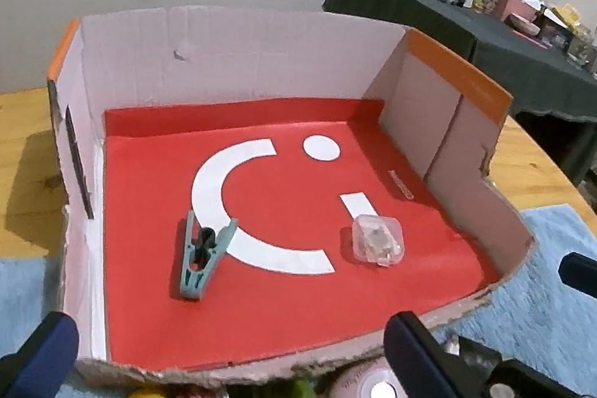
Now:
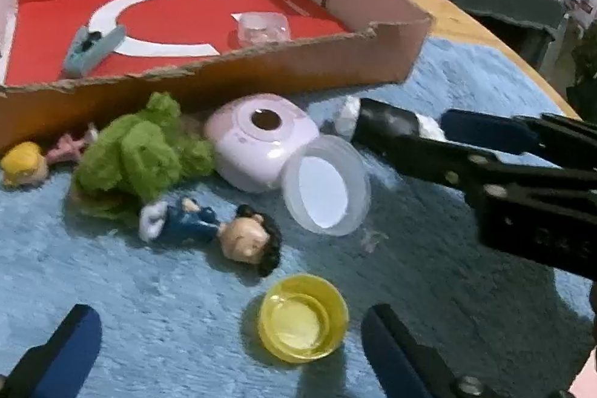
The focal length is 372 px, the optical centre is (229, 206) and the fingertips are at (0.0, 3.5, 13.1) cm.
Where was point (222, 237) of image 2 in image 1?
out of view
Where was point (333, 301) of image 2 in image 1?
out of view
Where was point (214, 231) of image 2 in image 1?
out of view
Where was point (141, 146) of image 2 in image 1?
out of view
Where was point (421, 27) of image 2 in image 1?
[522, 251]
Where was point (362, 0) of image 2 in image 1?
[470, 194]
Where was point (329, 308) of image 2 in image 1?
out of view
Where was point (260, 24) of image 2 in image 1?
[375, 228]
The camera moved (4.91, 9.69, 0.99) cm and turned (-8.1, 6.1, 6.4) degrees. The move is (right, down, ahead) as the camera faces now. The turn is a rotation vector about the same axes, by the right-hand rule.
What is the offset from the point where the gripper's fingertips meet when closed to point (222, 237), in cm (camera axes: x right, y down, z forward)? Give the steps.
In image 1: out of view, so can't triangulate
Estimated depth ≈ 13.5 cm
Right of the camera = (x − centre x) × depth ÷ focal length = (222 − 229) × 13.5 ÷ 372 = -0.3 cm
Down from the camera = (y − centre y) × depth ÷ focal length = (237 − 206) × 13.5 ÷ 372 = 1.1 cm
From the fingertips = (right, down, depth) − fingertips = (-0.3, 1.1, 13.5) − (0.0, 3.5, 13.1) = (-0.3, -2.4, 0.4) cm
Between the fingers? no
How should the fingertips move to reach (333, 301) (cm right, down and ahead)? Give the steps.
In image 1: out of view, so can't triangulate
Estimated depth ≈ 12.4 cm
Right of the camera ≈ 3.7 cm
Down from the camera ≈ 3.4 cm
From the fingertips = (right, down, depth) − fingertips = (3.7, 3.4, 12.4) − (0.0, 3.5, 13.1) = (3.7, -0.1, -0.7) cm
Between the fingers? maybe
